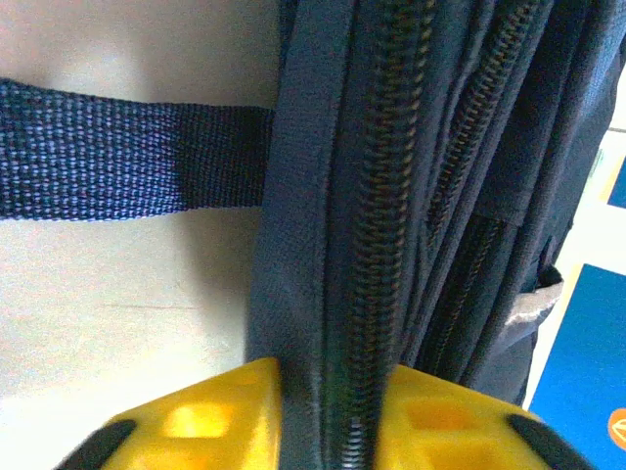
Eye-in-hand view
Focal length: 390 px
[INFO] claw alignment to the navy strap located at (83, 157): left: 0.046 m / up: 0.054 m
[INFO] hand lateral shift for the bag located at (421, 159): right: 0.016 m
[INFO] Up/down to aim the jaws at the bag located at (421, 159) (camera frame): up
